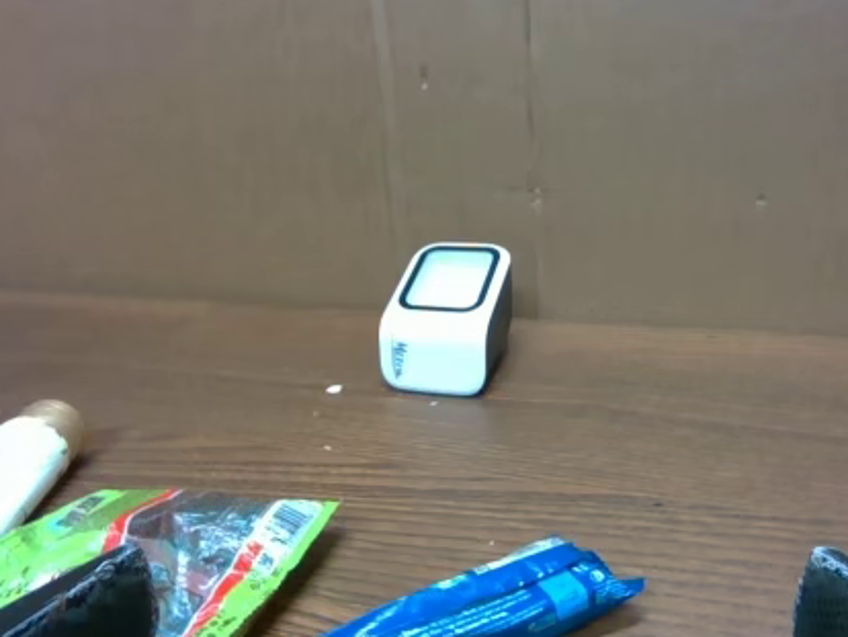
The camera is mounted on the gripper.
Operator: Report the horizontal and vertical correction that brings the gripper in line with the blue wrapper at (457,629). (in inches) Tell me briefly.
Robot: 0.3 in left and 6.0 in down, roughly.
Operator: Find: distance between gripper tips and the green snack bag at (224,543). (in inches) Tell me briefly.
Robot: The fingertips are 11.6 in from the green snack bag at (224,543).
Operator: How far should I advance the hand so its fingertips are level with the blue wrapper at (457,629) (inches)? Tell me briefly.
Robot: Approx. 5.1 in.
